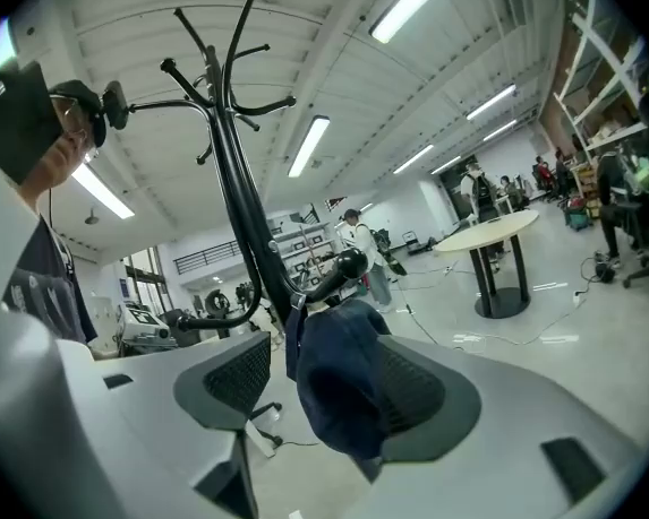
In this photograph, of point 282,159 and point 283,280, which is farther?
point 282,159

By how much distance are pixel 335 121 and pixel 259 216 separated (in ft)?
9.06

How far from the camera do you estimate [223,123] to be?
194mm

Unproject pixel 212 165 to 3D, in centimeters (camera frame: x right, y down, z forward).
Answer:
(-159.1, -132.8, 197.3)

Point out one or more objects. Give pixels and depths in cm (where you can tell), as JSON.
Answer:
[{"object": "tall black metal coat rack", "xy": [235, 163], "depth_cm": 19.3}, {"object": "dark blue fabric cap", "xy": [342, 390]}]

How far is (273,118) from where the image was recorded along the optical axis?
5.492 feet

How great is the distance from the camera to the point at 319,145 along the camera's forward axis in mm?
2550

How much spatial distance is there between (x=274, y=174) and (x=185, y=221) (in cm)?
210.9

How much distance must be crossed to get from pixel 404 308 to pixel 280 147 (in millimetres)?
2846

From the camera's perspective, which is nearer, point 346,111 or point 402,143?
point 346,111

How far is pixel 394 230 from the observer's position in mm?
5605

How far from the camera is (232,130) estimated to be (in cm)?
19.7

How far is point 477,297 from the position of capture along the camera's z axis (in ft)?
4.95

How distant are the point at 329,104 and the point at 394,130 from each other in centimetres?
148.8

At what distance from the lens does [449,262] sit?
3.06m

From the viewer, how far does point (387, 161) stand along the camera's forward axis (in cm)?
395.2

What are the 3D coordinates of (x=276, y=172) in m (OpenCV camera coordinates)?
(-0.783, -1.438, 2.572)

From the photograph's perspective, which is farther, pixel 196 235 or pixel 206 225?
pixel 196 235
